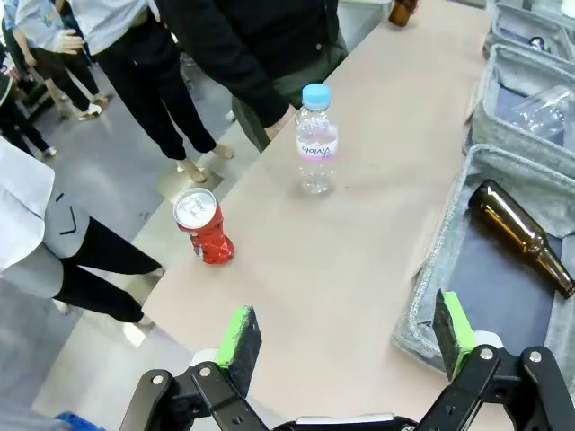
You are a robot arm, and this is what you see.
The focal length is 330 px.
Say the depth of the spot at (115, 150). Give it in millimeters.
2209 mm
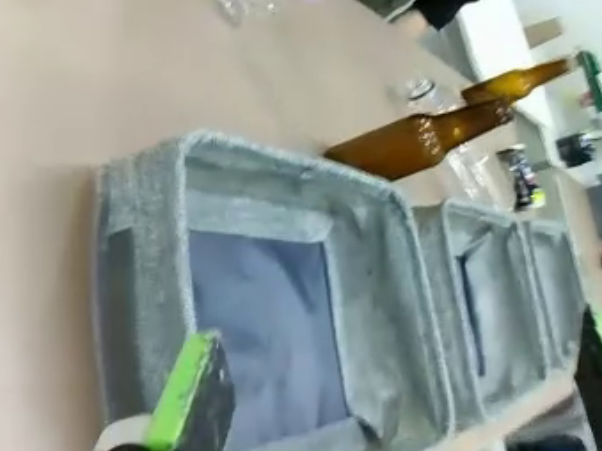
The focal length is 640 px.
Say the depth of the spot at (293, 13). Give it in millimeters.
669 mm
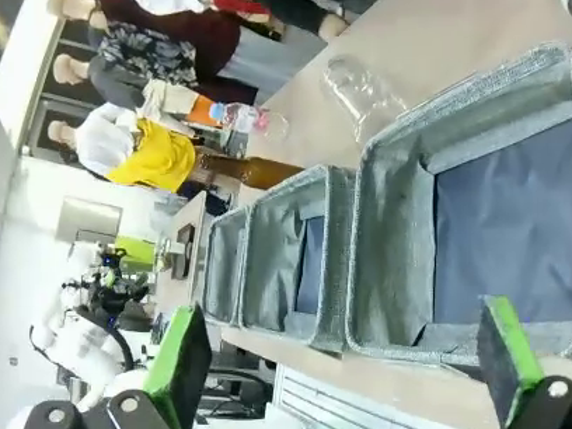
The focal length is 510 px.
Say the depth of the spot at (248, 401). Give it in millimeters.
2553 mm
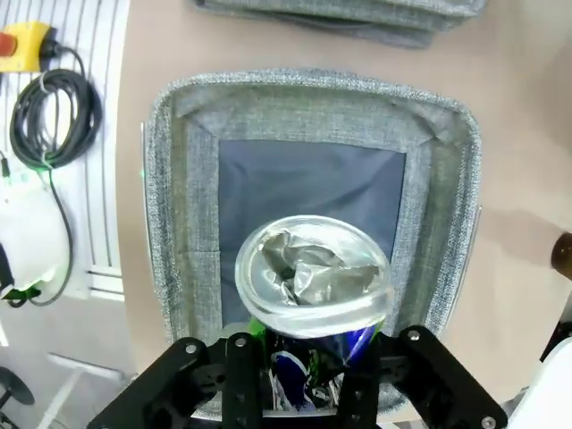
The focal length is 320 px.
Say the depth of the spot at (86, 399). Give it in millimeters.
1425 mm
